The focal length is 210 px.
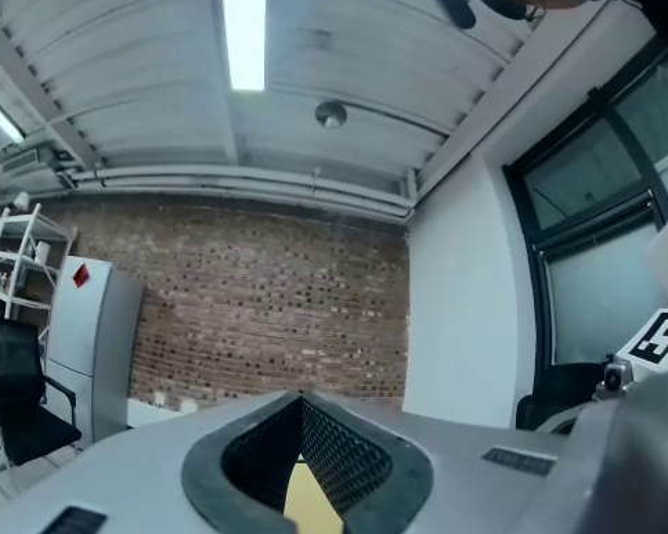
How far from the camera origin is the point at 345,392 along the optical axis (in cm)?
168.0

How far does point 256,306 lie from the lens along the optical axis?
66.73 inches

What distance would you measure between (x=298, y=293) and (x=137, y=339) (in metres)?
1.56

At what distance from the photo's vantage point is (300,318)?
177.1 centimetres

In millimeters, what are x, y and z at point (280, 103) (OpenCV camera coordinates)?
(-363, -1280, 1375)

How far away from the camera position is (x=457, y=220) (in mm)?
1671

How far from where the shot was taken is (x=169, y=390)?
1.25m

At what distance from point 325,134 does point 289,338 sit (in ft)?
5.89

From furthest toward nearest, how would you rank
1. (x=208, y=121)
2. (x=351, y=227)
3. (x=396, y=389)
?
1. (x=351, y=227)
2. (x=396, y=389)
3. (x=208, y=121)

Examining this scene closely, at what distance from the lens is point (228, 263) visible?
1.74 m

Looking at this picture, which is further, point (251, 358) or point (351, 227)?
point (351, 227)

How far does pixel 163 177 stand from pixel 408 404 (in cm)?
317.6

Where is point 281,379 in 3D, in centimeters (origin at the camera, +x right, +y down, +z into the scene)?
(-42.2, 95.4, 156.6)

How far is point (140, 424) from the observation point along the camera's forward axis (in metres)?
1.04

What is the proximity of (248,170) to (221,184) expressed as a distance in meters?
0.31

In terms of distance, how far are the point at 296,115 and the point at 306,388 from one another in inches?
89.53

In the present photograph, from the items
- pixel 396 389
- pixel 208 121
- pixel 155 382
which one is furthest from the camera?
pixel 396 389

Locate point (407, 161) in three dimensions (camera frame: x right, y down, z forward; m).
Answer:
(0.725, -1.021, 1.934)

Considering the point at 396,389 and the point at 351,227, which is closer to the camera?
the point at 396,389

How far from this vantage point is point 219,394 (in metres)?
1.38

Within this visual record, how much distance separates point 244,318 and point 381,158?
1.94 m

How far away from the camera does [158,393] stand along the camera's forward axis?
1207 millimetres
